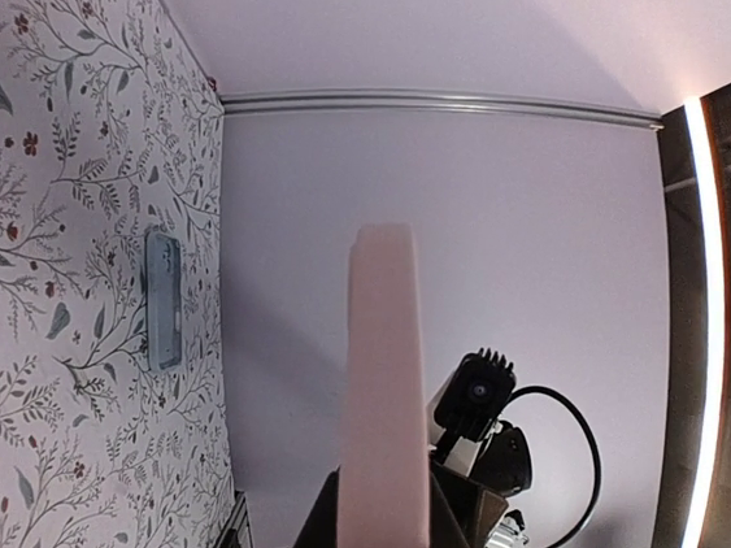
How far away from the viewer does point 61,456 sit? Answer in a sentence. The camera is separated from point 61,456 by 24.7 cm.
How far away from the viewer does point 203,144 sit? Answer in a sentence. The camera is separated from point 203,144 by 61.6 cm.
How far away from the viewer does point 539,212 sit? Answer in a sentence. The camera is separated from point 539,212 by 80.6 cm.
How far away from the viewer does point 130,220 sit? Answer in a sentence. The camera is separated from point 130,220 by 38.8 cm.
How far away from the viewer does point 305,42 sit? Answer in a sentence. The camera is separated from point 305,42 by 58.5 cm.
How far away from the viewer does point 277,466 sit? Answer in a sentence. The camera is separated from point 277,466 by 75.4 cm.
